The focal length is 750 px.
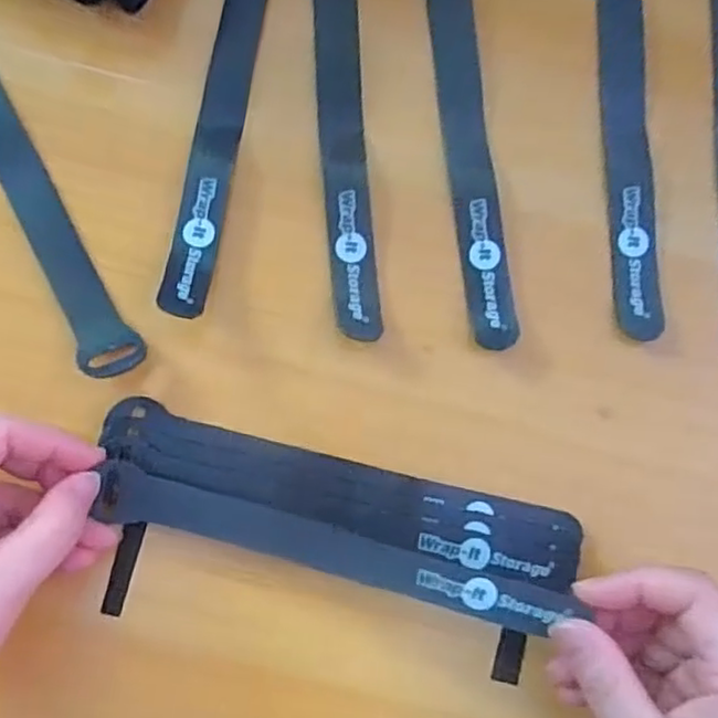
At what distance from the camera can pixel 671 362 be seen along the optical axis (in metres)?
0.34

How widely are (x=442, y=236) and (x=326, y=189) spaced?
0.06 metres

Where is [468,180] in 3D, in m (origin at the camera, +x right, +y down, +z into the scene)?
(0.048, -0.078, 0.340)

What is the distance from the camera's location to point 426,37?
0.35 m

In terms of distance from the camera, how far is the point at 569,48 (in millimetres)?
363

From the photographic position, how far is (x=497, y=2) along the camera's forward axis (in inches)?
14.22

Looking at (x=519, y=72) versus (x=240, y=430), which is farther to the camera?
(x=519, y=72)

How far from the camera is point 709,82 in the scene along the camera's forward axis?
1.210ft

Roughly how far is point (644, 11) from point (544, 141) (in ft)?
0.27

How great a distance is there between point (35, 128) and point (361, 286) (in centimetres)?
15.7

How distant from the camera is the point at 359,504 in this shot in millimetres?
306

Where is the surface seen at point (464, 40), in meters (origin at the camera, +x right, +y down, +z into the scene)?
(0.047, -0.143, 0.355)

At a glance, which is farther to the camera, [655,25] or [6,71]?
[655,25]

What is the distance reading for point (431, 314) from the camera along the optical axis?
1.074 feet

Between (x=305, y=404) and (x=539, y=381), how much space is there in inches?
3.95

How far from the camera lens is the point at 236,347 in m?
0.32

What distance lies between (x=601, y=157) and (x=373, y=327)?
132 millimetres

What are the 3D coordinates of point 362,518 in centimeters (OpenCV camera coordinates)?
(0.1, 6.6, 30.5)

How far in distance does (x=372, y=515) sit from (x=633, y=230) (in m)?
0.17

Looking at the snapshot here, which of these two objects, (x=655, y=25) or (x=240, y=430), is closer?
(x=240, y=430)

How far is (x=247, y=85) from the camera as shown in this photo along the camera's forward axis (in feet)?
1.12
